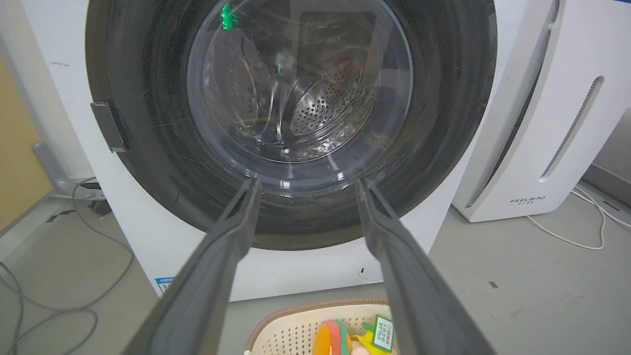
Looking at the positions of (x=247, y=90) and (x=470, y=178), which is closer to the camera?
(x=247, y=90)

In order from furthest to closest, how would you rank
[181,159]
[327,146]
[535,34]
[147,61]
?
[535,34] → [327,146] → [181,159] → [147,61]

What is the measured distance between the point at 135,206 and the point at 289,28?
0.354 m

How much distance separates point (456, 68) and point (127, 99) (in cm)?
39.9

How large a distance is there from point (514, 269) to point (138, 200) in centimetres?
93.5

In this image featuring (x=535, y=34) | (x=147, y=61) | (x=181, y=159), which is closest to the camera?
(x=147, y=61)

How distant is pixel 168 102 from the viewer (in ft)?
0.993

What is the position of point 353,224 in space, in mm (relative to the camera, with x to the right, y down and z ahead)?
(70, 90, 408)

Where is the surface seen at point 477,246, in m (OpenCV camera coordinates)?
(0.519, 0.239, 0.742)

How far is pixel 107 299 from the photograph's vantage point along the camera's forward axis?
0.574 meters

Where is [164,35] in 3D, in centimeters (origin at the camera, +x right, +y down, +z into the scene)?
(-16.4, -15.1, 26.2)

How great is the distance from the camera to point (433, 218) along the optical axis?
1.619ft

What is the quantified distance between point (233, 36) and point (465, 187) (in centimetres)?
83.9

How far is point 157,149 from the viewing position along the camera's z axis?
1.013 feet

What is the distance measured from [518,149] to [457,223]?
1.029ft

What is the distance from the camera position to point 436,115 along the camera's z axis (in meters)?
0.339

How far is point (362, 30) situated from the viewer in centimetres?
32.2

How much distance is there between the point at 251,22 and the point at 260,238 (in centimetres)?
31.3

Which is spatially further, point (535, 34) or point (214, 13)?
point (535, 34)

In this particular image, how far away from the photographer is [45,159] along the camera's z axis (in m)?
0.764

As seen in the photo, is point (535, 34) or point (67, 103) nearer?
point (67, 103)

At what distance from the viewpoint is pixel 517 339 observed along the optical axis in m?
0.510

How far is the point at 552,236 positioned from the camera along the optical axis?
76.7cm
